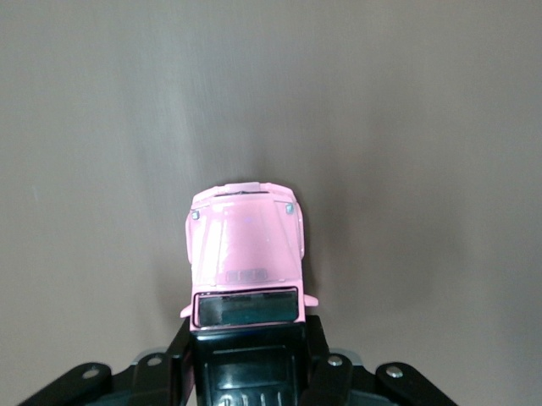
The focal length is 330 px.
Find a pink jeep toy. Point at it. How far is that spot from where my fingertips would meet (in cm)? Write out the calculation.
Where the fingertips would meet: pixel (253, 330), depth ≈ 16.4 cm
Pink jeep toy: pixel (246, 244), depth ≈ 13.0 cm
Forward = object depth - fingertip depth = 13.0 - 16.4 = -3.4 cm
Right of the fingertips ≈ -0.1 cm
Down from the fingertips ≈ -4.7 cm
Distance = √(forward² + right² + down²) = √((-3.4)² + (-0.1)² + (-4.7)²) = 5.8 cm
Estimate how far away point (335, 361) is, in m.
0.11
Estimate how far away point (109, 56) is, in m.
0.15
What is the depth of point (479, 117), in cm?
15.5
